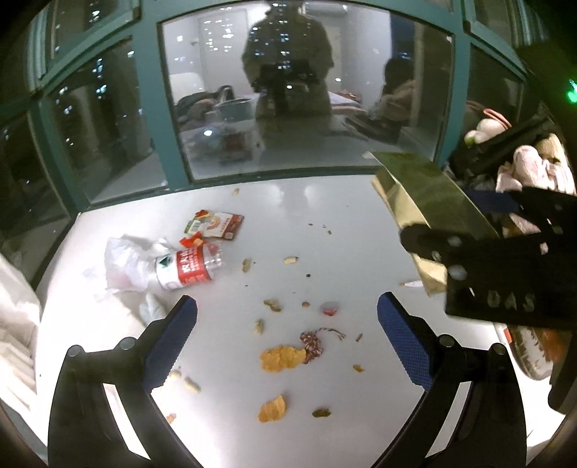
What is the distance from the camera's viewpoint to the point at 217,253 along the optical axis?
335mm

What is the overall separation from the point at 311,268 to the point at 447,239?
291 millimetres

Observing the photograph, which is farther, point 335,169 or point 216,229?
point 335,169

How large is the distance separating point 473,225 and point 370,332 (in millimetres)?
222

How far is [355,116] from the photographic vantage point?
1.621ft

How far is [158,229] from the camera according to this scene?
47.4 cm

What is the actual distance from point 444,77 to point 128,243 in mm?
899

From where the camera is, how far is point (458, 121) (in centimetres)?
45.9

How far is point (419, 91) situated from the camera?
0.429 meters

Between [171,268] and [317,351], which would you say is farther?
[171,268]

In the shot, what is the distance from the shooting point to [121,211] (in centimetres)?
54.9

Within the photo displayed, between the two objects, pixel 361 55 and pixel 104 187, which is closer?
pixel 361 55

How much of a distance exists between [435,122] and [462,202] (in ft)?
1.891

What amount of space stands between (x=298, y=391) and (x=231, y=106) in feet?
1.885

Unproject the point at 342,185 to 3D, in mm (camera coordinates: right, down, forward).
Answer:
(148, -129, 561)

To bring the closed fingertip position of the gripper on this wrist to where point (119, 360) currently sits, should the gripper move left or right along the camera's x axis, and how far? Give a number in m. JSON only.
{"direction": "left", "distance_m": 0.057}

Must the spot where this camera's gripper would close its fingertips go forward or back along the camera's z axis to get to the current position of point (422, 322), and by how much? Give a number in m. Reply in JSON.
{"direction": "back", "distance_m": 0.056}

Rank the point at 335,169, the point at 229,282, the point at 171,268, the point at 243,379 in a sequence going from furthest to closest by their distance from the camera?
the point at 335,169
the point at 229,282
the point at 171,268
the point at 243,379

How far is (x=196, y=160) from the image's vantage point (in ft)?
1.803

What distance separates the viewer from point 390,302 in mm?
93

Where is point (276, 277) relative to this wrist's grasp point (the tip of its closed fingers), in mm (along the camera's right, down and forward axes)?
(-16, 36, 234)

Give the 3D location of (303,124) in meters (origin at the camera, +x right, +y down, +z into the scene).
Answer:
(0.042, -0.277, 0.508)

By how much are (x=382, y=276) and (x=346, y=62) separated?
0.476 meters

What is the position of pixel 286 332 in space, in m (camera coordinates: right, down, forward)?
(0.000, 0.139, 0.291)

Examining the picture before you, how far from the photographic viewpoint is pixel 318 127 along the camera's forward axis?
0.516 m

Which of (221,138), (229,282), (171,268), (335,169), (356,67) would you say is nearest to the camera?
(171,268)

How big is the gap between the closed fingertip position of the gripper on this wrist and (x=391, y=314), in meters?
0.064
